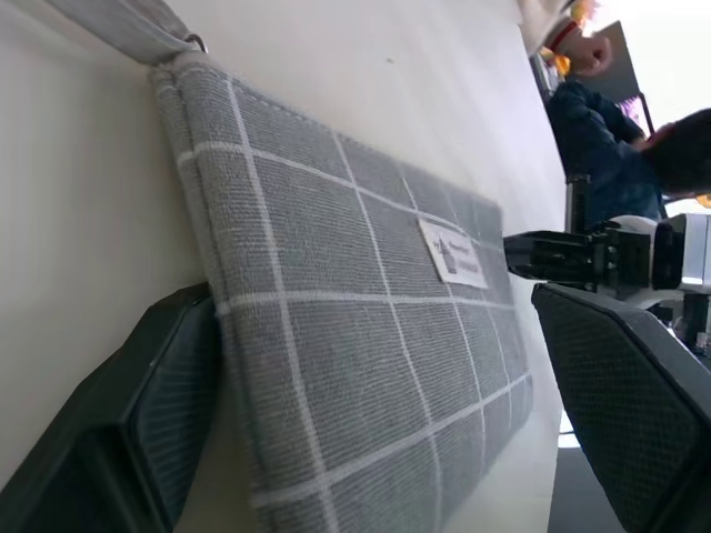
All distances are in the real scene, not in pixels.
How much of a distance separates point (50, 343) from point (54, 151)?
36 mm

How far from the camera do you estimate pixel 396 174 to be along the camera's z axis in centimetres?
16.0

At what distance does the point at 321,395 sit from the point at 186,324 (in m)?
0.029

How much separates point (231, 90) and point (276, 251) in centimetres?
3.9

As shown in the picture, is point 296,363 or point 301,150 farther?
point 301,150

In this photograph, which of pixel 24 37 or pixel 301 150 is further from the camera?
pixel 301 150

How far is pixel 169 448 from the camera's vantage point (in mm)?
65

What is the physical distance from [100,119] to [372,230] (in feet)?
0.234

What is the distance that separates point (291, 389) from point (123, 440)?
0.094ft

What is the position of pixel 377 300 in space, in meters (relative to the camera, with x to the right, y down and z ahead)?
(0.006, 0.007, 0.113)

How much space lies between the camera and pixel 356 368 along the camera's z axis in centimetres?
9.5

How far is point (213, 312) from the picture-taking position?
79 millimetres

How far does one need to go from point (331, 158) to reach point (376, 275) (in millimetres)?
37

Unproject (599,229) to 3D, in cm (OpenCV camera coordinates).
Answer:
(15.0, -2.6, 26.4)

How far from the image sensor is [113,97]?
9.5cm

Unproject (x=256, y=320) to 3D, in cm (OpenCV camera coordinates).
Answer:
(-1.7, 0.9, 7.9)

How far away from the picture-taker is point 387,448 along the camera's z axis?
0.306ft

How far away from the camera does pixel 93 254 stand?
84mm

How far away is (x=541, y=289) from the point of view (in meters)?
0.100

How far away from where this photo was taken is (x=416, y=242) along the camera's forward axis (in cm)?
14.8
